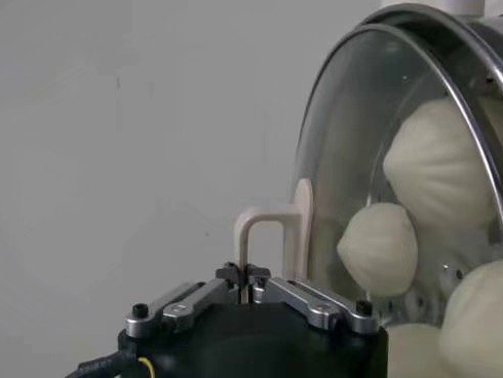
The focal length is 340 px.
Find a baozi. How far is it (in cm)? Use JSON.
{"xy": [377, 247], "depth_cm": 25.7}
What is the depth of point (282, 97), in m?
0.496
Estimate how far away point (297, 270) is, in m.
0.245
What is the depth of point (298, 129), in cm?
50.1
